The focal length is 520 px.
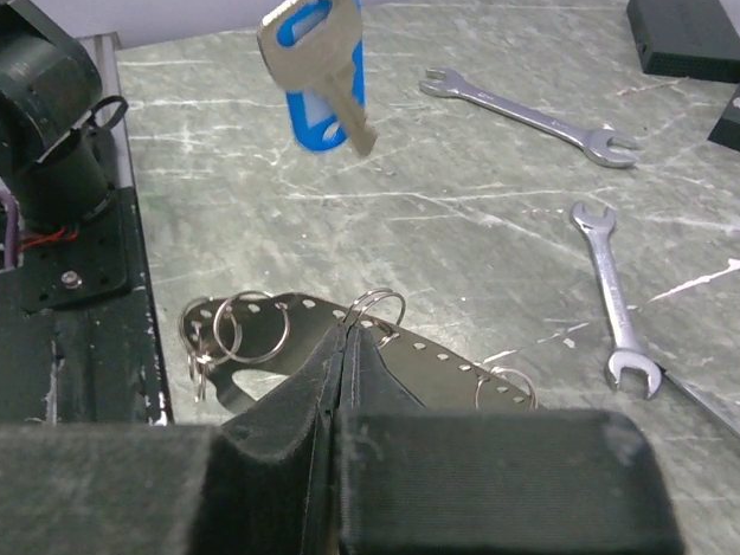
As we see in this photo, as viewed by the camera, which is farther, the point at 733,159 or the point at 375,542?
the point at 733,159

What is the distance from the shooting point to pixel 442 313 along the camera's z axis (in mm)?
358

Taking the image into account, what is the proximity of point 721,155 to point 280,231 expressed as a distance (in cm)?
40.8

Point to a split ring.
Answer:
[383,296]

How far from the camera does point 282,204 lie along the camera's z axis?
1.394ft

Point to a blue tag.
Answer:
(307, 122)

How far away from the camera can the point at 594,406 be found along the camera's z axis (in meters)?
0.315

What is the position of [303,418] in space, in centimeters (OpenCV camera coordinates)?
(-1.1, 2.2, 8.1)

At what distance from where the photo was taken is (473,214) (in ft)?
1.372

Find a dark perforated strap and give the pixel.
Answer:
(452, 356)

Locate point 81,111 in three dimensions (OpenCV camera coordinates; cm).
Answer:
(-18.8, -10.8, 33.1)

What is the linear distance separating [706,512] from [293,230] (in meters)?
0.322

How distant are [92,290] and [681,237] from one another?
445 mm

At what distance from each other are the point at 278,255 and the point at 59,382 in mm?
166

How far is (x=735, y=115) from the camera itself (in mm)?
469

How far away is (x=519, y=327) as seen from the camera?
351 mm

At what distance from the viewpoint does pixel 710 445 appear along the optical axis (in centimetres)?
30.0

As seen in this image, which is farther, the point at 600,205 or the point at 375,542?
the point at 600,205

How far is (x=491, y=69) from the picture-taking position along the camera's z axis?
1.836ft

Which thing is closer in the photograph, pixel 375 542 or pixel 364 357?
pixel 375 542
